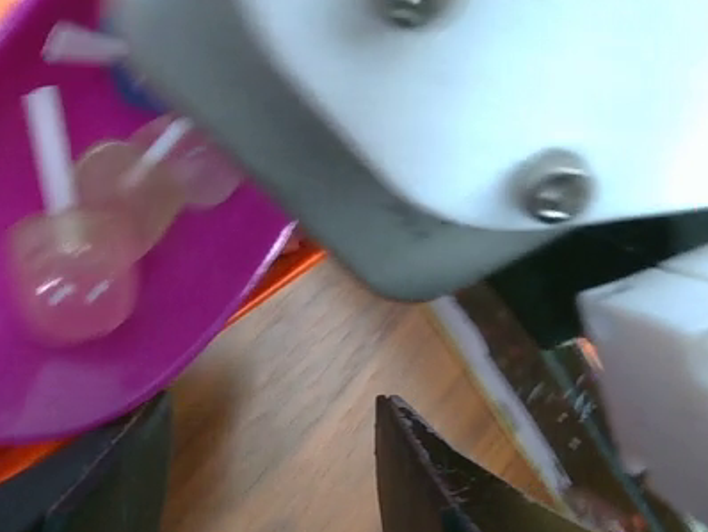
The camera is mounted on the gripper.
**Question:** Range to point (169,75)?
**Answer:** about 1.8 inches

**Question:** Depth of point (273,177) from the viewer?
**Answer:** about 2.0 inches

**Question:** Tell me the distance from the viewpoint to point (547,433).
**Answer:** about 8.1 inches

